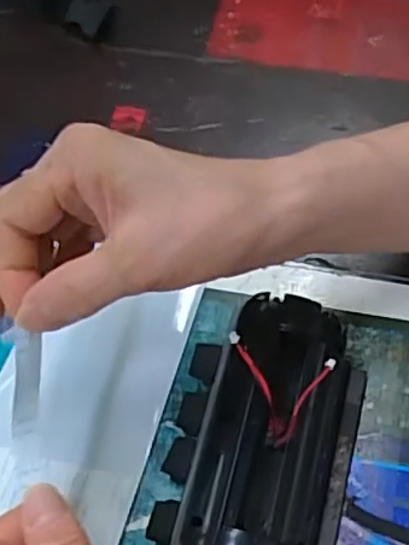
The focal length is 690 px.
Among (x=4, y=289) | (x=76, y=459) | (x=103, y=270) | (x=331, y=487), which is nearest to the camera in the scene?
(x=103, y=270)

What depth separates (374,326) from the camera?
1.327 feet

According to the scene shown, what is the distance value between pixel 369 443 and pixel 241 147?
0.220 meters

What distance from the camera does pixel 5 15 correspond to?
1.876 ft

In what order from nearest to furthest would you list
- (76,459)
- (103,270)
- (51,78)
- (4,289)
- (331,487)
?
(103,270) < (4,289) < (331,487) < (76,459) < (51,78)

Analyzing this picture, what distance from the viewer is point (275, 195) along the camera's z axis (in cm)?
28.7

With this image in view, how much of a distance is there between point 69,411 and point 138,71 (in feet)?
0.844

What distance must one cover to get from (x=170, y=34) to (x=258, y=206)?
0.970 feet

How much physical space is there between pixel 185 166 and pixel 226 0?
318mm

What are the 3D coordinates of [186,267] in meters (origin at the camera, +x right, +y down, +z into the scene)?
(-0.006, -0.002, 0.276)

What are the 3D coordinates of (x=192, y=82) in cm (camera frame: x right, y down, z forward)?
(-0.7, -13.7, 51.2)

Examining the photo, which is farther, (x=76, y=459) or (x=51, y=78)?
(x=51, y=78)

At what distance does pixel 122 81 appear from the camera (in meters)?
0.523

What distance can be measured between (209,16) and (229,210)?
0.315 m

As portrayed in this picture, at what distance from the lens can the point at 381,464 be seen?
1.206ft

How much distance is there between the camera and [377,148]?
31.5cm

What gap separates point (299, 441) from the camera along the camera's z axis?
0.350 meters

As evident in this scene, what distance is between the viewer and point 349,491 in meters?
0.365

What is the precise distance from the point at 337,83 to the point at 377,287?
0.524 feet

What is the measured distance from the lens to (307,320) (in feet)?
1.167

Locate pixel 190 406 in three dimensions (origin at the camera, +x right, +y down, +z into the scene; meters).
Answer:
(-0.007, 0.074, 0.382)

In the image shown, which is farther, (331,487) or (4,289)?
(331,487)
